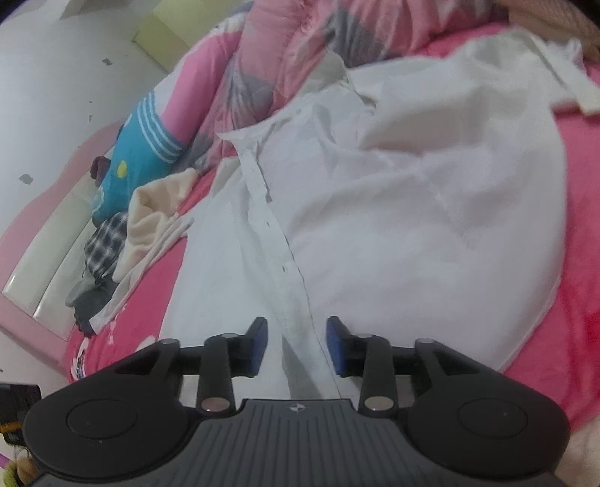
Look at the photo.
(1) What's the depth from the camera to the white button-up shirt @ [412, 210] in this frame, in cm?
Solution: Around 16.8 cm.
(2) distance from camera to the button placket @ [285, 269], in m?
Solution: Around 0.180 m.
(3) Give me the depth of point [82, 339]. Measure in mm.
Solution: Around 665 mm.
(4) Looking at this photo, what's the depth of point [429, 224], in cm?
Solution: Around 15.6 cm.
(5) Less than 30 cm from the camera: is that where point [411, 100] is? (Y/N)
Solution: Y.
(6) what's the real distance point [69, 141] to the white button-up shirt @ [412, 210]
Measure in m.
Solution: Around 1.789 m.
